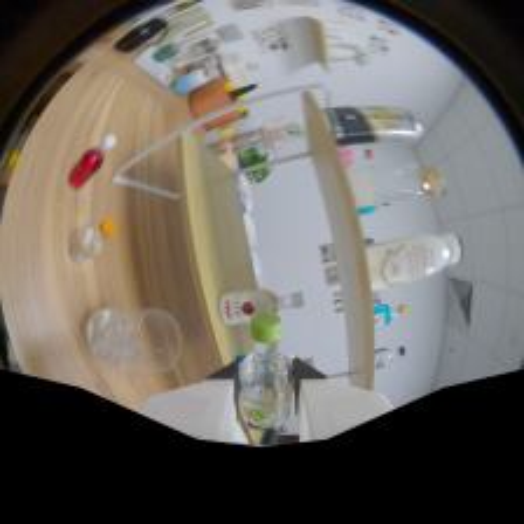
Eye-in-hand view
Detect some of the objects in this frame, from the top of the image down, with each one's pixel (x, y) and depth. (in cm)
- orange container: [214, 97], 50.5 cm
- black and yellow bottle: [349, 125], 17.6 cm
- green plant: [251, 157], 130.8 cm
- wooden shelf: [342, 211], 19.4 cm
- white bottle: [410, 258], 17.3 cm
- wooden shelf: [221, 263], 26.9 cm
- white bottle: [235, 307], 22.5 cm
- small blue bottle: [382, 314], 28.0 cm
- clear glass cup: [127, 338], 13.9 cm
- white bottle: [382, 359], 28.4 cm

